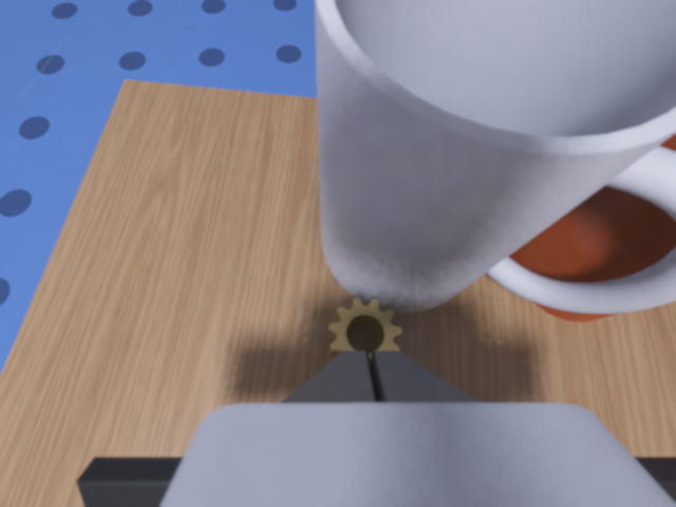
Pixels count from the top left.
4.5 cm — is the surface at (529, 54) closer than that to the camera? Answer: no
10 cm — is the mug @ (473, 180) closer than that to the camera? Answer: yes
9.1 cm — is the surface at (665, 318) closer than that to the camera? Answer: no
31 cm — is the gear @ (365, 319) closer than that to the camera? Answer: yes
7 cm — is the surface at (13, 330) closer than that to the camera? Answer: no
